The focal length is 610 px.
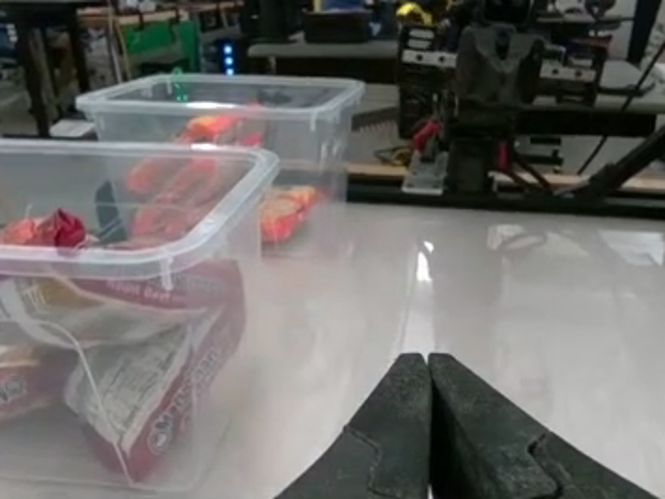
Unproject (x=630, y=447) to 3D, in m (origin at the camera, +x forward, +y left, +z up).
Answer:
(0.338, -0.176, -0.117)

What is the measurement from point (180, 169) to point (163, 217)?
3.5cm

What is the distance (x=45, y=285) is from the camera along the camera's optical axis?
0.260 meters

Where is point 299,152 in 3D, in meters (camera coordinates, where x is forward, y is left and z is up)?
(0.584, 0.030, 0.091)

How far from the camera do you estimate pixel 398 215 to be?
70.4 cm

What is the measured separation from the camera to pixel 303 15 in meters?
1.171

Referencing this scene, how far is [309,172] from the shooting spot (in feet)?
2.003

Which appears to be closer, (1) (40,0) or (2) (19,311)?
(2) (19,311)

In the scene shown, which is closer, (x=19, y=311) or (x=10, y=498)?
(x=19, y=311)

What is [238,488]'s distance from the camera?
32.3 cm

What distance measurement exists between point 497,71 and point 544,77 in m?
0.079

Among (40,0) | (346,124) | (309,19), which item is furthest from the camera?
(40,0)

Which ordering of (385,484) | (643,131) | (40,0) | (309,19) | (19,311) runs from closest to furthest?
(385,484)
(19,311)
(643,131)
(309,19)
(40,0)

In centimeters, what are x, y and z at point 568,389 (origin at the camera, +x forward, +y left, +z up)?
(39.2, -15.9, -9.4)

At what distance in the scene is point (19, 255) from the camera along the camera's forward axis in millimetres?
247

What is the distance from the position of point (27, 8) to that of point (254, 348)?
3921 mm

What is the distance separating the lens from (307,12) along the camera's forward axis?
116.6cm

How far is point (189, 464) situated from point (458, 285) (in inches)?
11.54

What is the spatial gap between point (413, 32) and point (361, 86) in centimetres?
12.3

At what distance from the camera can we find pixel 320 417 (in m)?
0.375

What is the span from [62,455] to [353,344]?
0.684 ft

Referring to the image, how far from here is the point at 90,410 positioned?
12.17 inches
